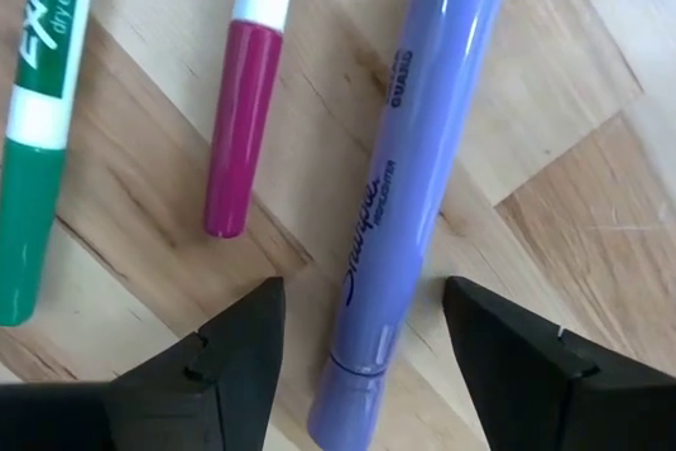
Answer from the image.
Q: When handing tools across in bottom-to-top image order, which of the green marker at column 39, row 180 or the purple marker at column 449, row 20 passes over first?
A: The green marker
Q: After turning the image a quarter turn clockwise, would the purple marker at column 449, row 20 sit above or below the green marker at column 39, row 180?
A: Below
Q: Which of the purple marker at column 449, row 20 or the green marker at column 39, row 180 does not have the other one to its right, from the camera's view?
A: The purple marker
